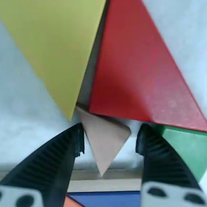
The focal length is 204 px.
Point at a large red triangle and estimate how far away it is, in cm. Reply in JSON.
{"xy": [138, 68], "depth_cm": 10.2}
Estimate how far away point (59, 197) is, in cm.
9.4
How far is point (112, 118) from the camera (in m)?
0.120
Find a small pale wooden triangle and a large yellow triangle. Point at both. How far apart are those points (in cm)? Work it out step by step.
Small pale wooden triangle: pixel (103, 136), depth: about 11.7 cm
Large yellow triangle: pixel (49, 42), depth: about 9.3 cm
Gap across the image: about 5.4 cm
Depth gap = 11.7 - 9.3 = 2.4 cm
Total distance = sqrt(gap across the image^2 + depth gap^2) = sqrt(5.4^2 + 2.4^2) = 5.9 cm
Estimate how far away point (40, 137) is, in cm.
12.2
